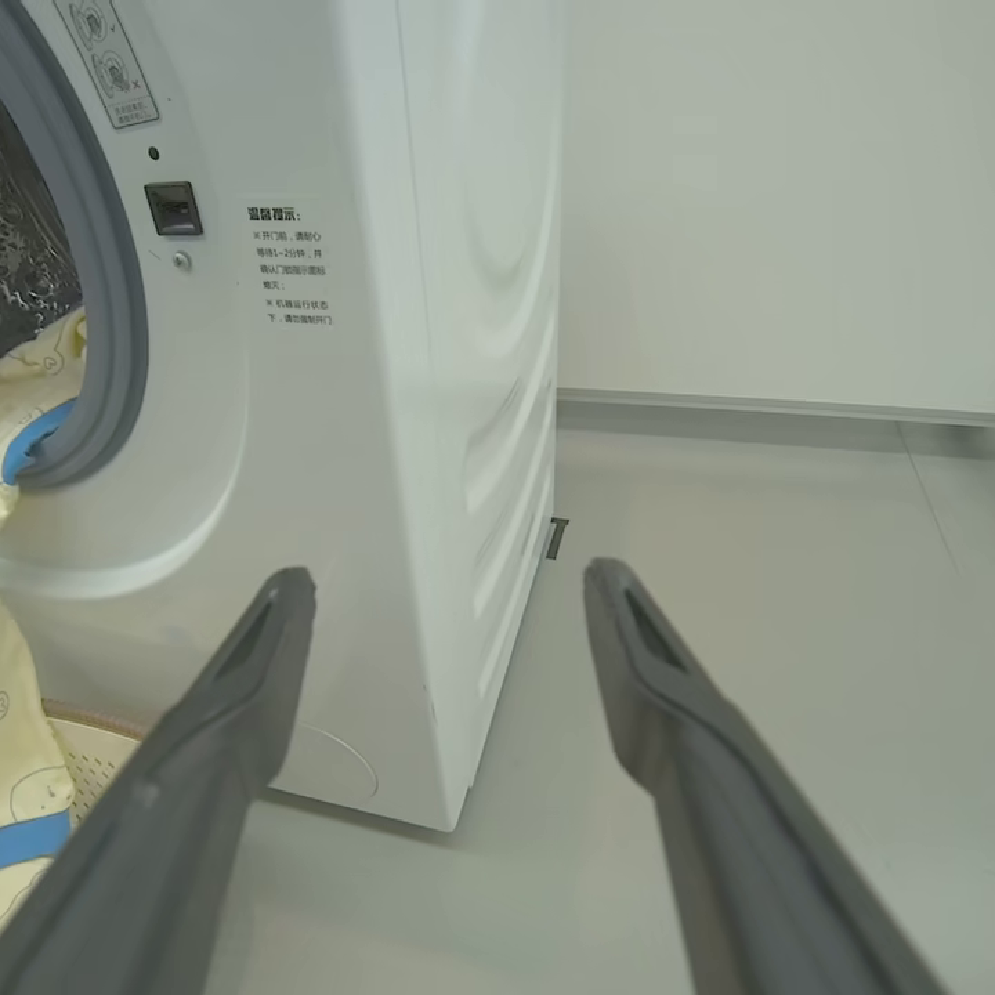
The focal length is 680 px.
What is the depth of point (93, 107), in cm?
27.2
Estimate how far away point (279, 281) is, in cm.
27.0
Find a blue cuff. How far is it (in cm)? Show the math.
Pixel: (39, 430)
Opposite edges: (1, 475), (57, 405)
Size in pixels = √((57 - 1)² + (475 - 405)²) = 90 px
Actual size ≈ 5.2 cm
Depth = focal length · actual size / size in pixels = 680 · 5.2 / 90 = 39.3 cm
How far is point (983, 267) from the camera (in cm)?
72.4
